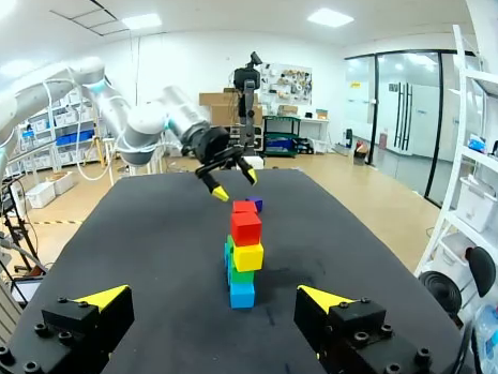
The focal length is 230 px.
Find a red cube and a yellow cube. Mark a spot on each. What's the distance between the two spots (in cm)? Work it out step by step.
Red cube: pixel (247, 227), depth ≈ 25.6 cm
Yellow cube: pixel (247, 257), depth ≈ 26.2 cm
Offset in the image plane ≈ 3.6 cm
Depth offset = 26.2 - 25.6 = 0.6 cm
Total distance = √(offset in the image plane² + depth offset²) = √(3.6² + 0.6²) = 3.6 cm
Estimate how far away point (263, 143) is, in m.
4.002
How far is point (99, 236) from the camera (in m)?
0.438
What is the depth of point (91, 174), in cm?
330.0
